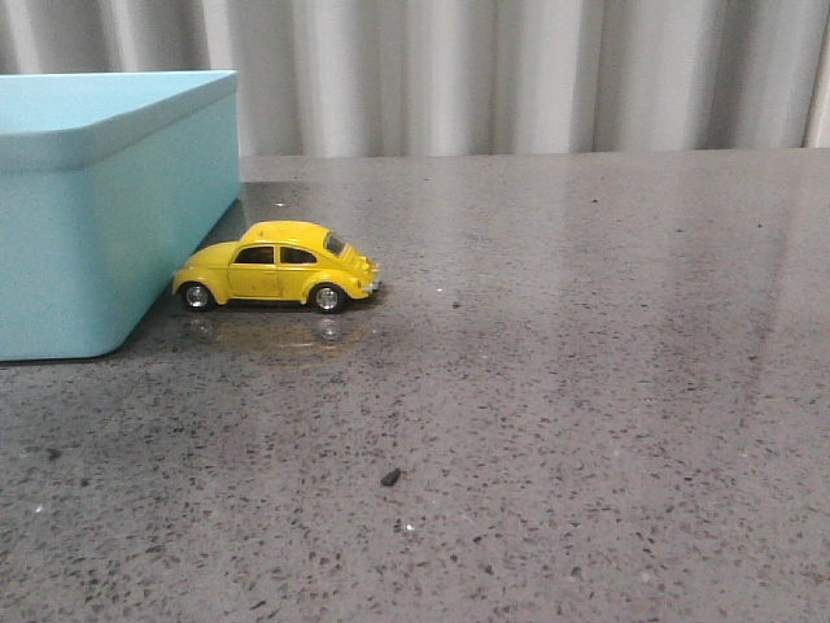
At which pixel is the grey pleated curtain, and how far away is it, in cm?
(446, 75), 69.0 cm
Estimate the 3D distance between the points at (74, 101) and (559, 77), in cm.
47.6
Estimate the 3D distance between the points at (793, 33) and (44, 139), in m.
0.728
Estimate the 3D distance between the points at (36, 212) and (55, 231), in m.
0.010
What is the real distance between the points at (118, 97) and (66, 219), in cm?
32.4
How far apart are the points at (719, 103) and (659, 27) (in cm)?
14.4
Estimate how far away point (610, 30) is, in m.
0.751
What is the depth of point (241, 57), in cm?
69.6
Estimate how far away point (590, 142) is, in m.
0.795
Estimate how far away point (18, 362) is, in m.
0.282
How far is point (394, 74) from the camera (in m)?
0.760
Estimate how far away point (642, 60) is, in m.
0.725
